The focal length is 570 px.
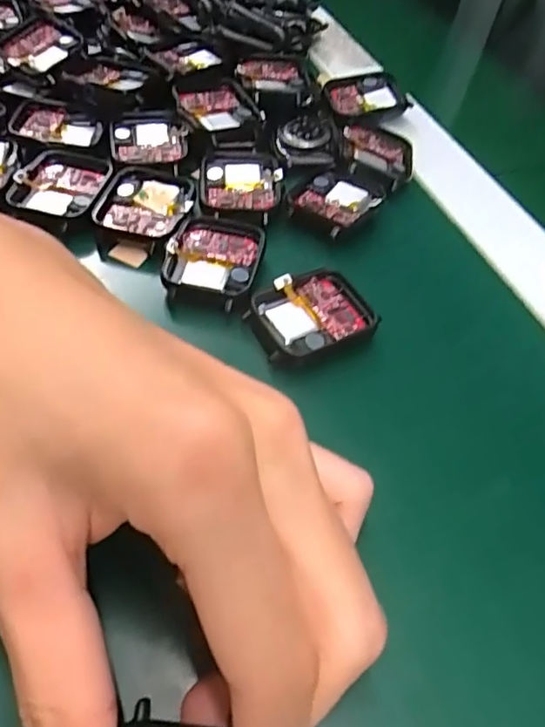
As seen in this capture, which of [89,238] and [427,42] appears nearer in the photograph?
[89,238]

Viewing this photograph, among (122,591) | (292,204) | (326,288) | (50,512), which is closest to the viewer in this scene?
(50,512)

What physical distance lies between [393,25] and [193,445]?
5.487 ft

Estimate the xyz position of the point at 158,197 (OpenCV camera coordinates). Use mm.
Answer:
(-50, -73, 252)

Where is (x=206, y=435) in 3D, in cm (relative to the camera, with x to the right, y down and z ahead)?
(-1.3, 1.4, 11.1)

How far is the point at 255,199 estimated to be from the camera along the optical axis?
26.3 cm

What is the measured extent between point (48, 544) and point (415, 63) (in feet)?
5.736

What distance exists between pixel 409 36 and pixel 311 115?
1.446 m

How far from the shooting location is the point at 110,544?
16.3cm

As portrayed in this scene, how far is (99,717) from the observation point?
0.117m

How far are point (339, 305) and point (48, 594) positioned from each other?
5.76 inches

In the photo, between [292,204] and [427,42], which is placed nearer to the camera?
[292,204]

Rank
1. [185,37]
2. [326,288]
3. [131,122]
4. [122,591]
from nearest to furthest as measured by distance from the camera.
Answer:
[122,591] < [326,288] < [131,122] < [185,37]

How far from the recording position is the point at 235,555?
0.353ft

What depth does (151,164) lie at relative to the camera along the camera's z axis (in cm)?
26.5

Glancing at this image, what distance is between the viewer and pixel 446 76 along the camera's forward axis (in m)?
0.891

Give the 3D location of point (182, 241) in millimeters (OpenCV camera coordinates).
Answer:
(-37, -51, 237)

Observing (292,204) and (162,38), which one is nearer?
(292,204)

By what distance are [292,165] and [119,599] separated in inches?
8.20

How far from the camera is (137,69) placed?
303 millimetres

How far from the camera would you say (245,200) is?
25.9 cm

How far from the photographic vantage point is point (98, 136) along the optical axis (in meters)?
0.279

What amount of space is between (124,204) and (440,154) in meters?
0.162
